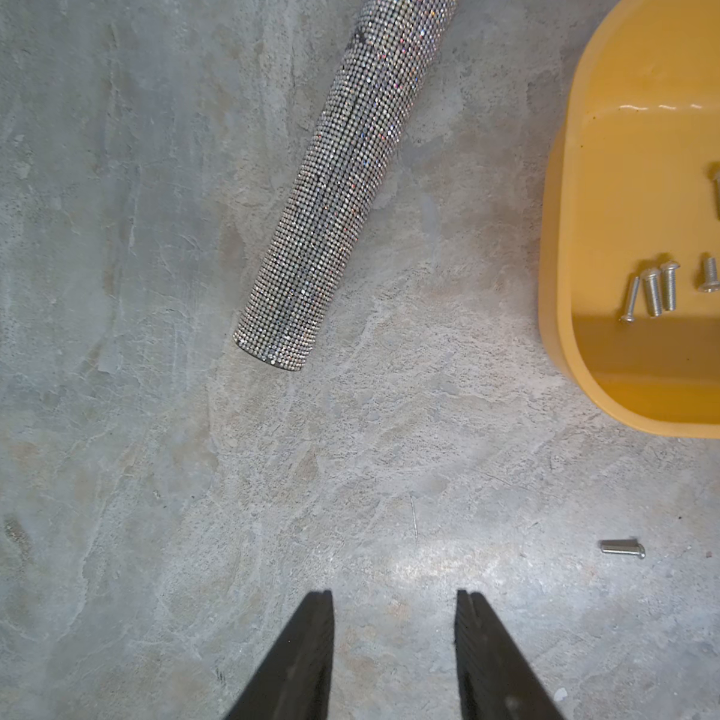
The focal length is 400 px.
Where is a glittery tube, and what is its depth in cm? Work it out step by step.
Location: (398, 31)
Endpoints: (304, 157), (378, 188)
Apparent size = sqrt((378 - 304)^2 + (188 - 157)^2) = 80 px
Physical size ≈ 3.6 cm
Depth = focal length * physical size / apparent size = 400 * 3.6 / 80 = 18.0 cm
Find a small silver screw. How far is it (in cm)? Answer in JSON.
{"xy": [714, 283], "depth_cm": 20.8}
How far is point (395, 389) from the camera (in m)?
0.228
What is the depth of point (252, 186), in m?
0.221
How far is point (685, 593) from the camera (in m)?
0.232
